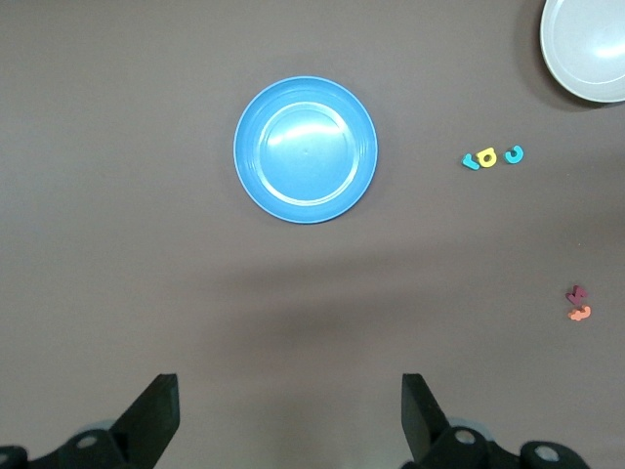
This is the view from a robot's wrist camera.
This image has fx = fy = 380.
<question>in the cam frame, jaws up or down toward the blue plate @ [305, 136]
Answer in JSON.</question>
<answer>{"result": "up"}</answer>
